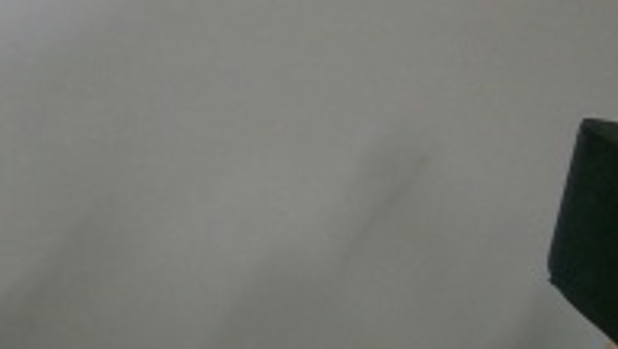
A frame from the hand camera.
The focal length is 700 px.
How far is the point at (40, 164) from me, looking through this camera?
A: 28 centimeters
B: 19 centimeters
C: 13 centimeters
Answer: C
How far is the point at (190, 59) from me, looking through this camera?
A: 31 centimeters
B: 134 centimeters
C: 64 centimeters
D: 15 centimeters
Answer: D
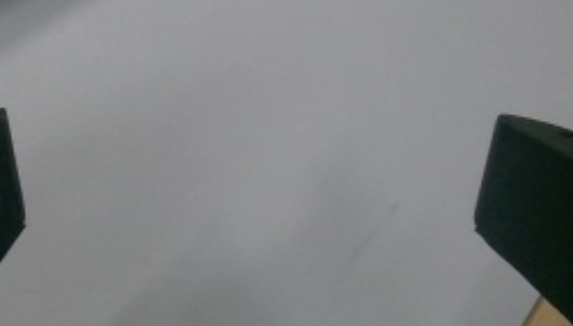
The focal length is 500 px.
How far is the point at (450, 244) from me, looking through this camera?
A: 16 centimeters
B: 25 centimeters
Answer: A
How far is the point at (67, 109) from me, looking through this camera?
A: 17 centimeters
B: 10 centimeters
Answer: A
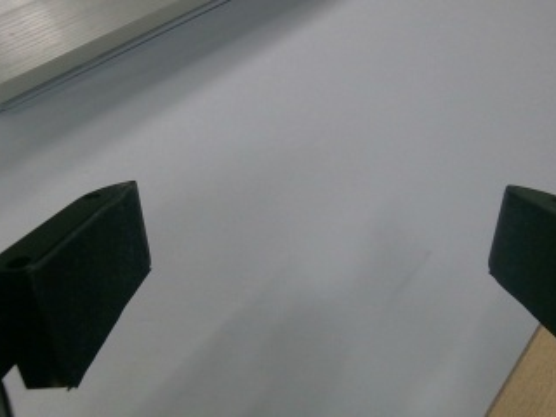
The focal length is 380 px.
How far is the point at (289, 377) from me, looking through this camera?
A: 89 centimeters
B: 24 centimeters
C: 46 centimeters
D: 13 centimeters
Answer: D
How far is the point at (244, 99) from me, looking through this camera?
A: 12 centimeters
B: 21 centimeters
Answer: B
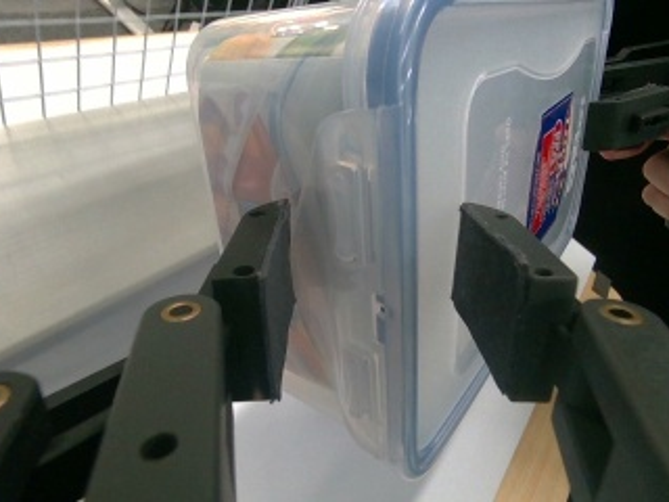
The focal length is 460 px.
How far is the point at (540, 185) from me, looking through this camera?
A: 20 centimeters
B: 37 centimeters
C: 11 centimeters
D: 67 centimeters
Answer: A
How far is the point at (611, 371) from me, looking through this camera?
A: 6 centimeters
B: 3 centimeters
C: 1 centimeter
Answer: A
